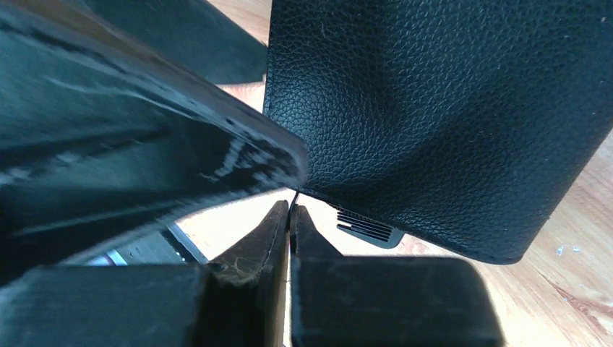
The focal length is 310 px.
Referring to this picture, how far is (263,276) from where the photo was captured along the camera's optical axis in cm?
6.4

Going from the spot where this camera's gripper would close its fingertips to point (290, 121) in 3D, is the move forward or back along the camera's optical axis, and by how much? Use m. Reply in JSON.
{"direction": "back", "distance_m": 0.027}

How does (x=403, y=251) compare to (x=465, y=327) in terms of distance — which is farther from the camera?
(x=403, y=251)

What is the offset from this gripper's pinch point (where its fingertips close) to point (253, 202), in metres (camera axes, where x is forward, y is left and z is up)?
(0.060, 0.028, -0.002)

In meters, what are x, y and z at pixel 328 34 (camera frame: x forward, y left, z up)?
(0.109, -0.009, 0.048)

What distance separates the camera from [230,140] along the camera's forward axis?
68 mm

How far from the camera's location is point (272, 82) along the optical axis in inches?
4.77

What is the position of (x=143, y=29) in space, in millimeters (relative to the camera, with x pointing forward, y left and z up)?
(108, 56, 50)

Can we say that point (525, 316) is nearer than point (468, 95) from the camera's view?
No

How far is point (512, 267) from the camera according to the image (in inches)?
5.11

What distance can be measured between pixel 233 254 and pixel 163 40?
0.267 feet

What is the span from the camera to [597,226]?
108 millimetres

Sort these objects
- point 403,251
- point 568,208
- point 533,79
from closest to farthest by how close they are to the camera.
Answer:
point 533,79
point 568,208
point 403,251

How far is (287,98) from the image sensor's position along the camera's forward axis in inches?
4.74

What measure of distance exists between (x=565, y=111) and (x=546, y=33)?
2.3 centimetres

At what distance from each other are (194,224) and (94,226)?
0.202 m

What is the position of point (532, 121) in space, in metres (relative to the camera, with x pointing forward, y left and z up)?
(0.093, -0.069, 0.015)

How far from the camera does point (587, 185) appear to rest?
10.5 centimetres

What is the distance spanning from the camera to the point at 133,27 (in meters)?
0.106

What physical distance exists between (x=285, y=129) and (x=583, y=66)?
0.275ft

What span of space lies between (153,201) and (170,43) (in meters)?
0.068

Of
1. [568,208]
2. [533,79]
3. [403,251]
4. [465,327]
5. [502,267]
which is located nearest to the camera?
[465,327]

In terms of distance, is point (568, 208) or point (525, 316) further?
point (525, 316)

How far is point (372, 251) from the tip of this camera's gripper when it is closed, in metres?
0.053

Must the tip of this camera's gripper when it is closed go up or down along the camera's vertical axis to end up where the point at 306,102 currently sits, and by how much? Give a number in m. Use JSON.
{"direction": "up", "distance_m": 0.044}

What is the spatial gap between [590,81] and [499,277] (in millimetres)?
87

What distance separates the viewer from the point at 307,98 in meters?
0.118
